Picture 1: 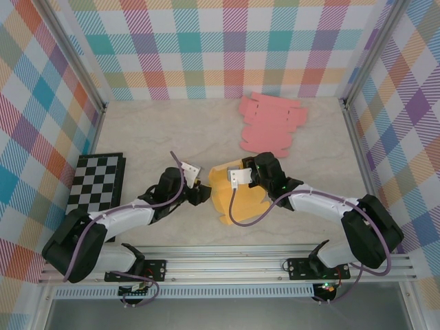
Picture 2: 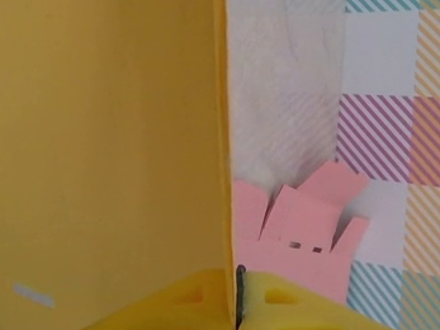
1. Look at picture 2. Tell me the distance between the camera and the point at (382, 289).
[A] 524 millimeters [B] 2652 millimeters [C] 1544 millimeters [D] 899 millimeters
[A] 524 millimeters
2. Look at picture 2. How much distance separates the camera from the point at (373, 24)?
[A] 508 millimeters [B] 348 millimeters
[A] 508 millimeters
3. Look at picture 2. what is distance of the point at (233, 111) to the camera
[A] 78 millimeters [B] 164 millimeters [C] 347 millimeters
[C] 347 millimeters
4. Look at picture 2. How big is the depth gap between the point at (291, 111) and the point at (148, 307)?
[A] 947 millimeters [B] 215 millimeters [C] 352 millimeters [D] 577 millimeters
[C] 352 millimeters
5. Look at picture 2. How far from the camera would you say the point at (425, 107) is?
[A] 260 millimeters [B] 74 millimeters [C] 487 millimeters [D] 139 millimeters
[C] 487 millimeters
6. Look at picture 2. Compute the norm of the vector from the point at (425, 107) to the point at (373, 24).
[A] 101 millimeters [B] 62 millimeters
[A] 101 millimeters
